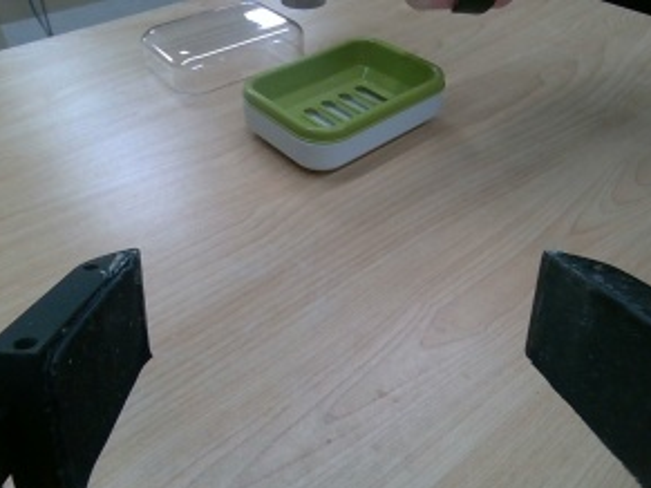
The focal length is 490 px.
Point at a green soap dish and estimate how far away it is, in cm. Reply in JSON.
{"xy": [338, 101], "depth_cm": 35.9}
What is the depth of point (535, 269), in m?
0.267
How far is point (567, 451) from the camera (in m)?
0.203
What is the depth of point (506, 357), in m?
0.233
